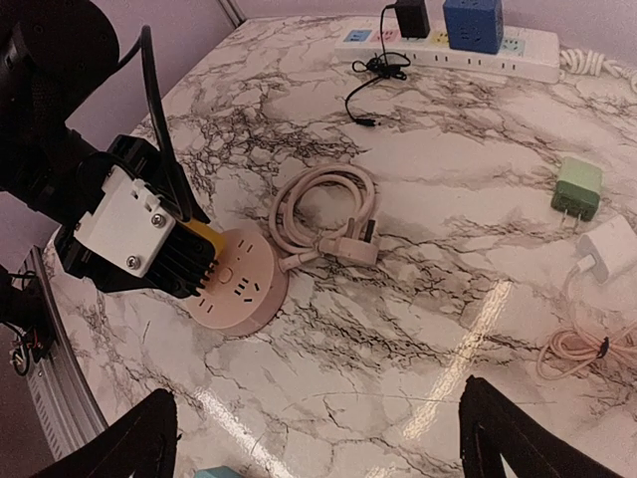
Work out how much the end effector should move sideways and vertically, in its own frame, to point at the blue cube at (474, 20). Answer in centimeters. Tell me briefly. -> Go 17.7 centimeters to the right and 17.0 centimeters up.
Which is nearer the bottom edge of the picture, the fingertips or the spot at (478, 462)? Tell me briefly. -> The spot at (478, 462) is closer to the bottom edge than the fingertips.
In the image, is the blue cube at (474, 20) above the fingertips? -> Yes.
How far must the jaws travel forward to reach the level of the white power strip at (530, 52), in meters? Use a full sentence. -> Moving straight along its axis, the tool tip reaches the level of the white power strip at (530, 52) after 0.298 meters.
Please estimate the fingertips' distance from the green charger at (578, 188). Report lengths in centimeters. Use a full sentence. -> The Euclidean distance from the gripper fingertips to the green charger at (578, 188) is 26.7 centimeters.
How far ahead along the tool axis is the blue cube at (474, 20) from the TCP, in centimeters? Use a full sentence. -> Ignoring sideways offset, the blue cube at (474, 20) is ahead of the fingertips along the approach axis by 30.1 centimeters.
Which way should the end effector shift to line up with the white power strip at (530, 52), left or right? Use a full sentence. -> With the gripper as reference, the white power strip at (530, 52) sits to the right.
